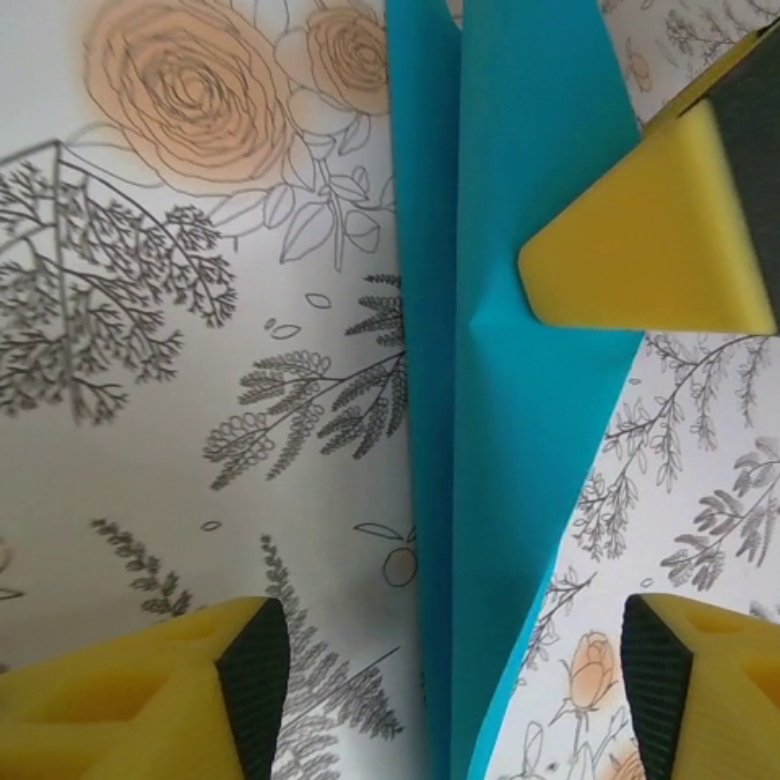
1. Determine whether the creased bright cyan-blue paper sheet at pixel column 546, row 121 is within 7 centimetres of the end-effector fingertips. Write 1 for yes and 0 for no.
0
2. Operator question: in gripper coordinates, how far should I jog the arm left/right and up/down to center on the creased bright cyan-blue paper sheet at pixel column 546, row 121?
right 1.7 centimetres and up 6.6 centimetres
